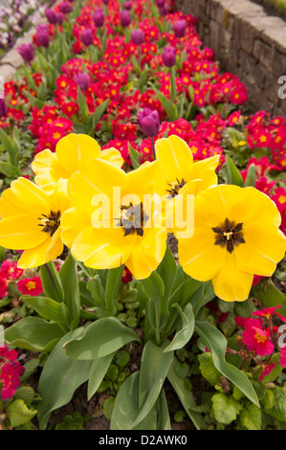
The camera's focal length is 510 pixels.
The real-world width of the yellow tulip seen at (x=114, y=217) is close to 12.2 cm.
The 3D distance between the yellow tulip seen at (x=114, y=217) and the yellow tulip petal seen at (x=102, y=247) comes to 3.6 cm.
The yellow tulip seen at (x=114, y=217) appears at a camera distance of 55.0 cm.
